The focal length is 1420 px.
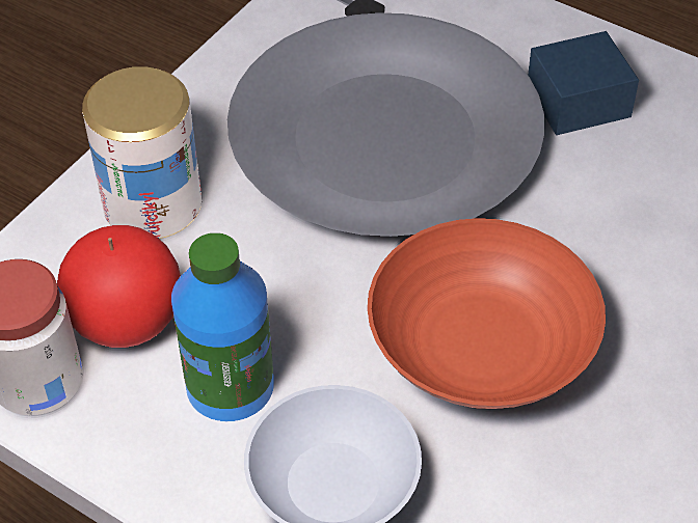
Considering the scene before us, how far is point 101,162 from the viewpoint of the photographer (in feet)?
3.234

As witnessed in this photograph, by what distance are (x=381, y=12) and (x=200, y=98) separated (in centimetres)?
16.5

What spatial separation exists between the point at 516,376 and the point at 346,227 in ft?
0.539

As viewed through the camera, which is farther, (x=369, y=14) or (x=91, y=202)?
(x=369, y=14)

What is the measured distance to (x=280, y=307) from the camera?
998 millimetres

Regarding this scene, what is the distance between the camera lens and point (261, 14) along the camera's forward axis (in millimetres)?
1201

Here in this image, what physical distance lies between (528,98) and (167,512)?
43.4 cm

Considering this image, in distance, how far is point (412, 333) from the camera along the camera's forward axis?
3.195 feet

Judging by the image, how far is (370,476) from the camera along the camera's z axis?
905mm

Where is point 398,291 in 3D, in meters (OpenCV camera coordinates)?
(0.034, 0.020, 0.981)

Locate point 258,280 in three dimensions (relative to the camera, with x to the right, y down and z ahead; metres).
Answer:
(-0.056, 0.012, 0.880)

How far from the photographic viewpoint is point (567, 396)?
948 mm

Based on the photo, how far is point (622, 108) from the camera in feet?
3.626

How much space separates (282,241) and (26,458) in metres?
0.245

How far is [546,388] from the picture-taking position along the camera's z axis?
927 millimetres

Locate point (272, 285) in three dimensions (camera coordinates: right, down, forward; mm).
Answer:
(-54, 17, 1011)

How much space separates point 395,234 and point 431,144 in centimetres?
11.5

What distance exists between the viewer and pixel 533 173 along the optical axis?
3.542 feet

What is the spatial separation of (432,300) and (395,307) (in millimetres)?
33
